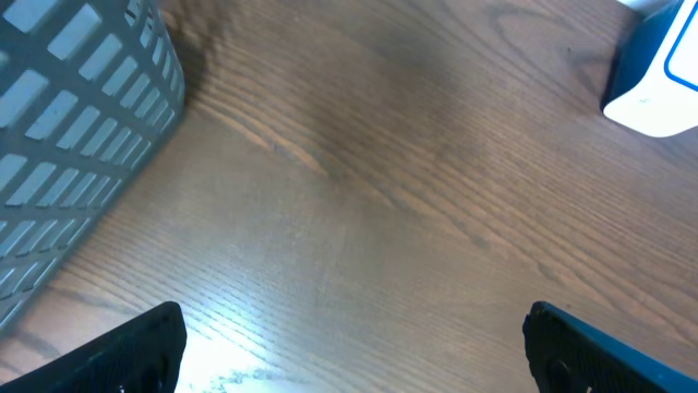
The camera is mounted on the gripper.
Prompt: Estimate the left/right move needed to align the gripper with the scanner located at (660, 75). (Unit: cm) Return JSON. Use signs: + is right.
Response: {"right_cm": 30.4}

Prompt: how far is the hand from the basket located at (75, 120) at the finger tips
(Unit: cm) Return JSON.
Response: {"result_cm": 18.1}

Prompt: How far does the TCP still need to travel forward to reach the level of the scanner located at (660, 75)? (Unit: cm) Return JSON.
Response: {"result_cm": 29.3}

